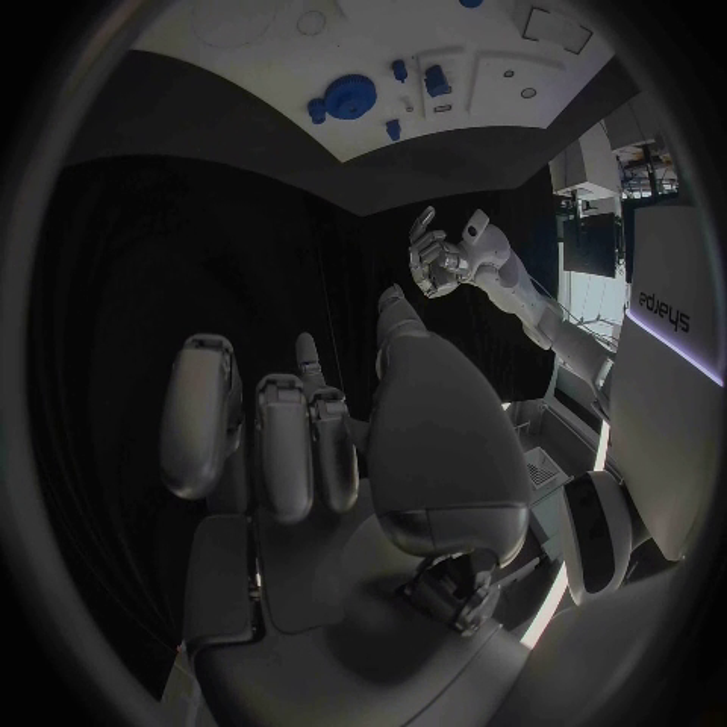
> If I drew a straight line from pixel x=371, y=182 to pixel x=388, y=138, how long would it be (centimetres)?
Around 19.4cm.
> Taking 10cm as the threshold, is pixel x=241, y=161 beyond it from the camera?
Yes
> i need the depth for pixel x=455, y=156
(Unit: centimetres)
I'd say 32.6cm.
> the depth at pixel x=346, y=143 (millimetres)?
256mm from the camera.
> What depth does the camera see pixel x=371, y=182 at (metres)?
About 0.442m from the camera.
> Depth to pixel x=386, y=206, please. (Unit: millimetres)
Pixel x=386, y=206 sits about 659mm away.
